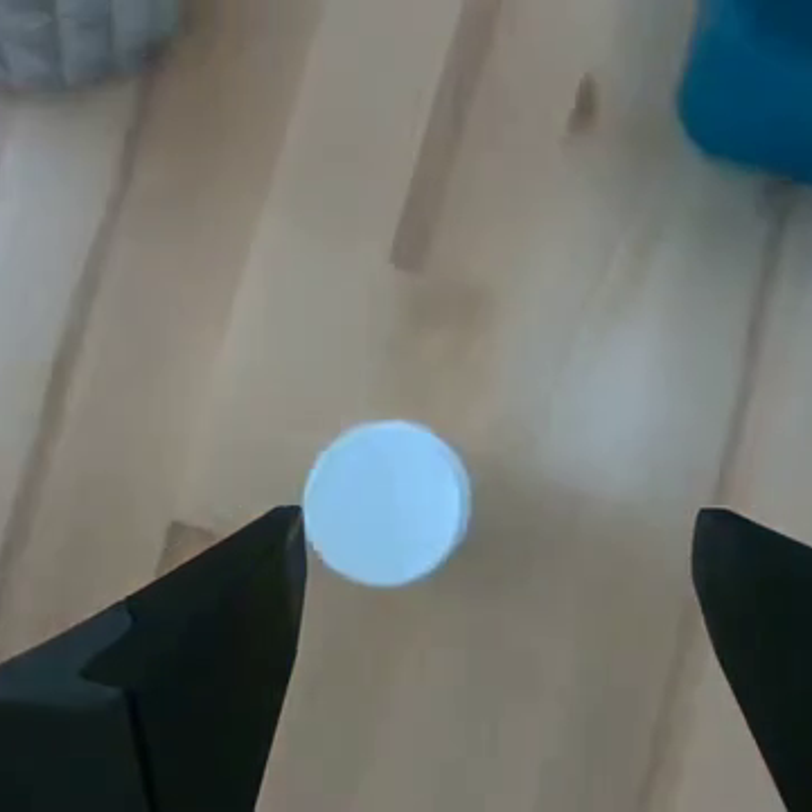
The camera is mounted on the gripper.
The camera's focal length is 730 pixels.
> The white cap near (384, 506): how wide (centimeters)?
The white cap near (384, 506): about 3.8 centimetres.
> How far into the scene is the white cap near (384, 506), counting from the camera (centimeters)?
Approximately 16.3 centimetres.
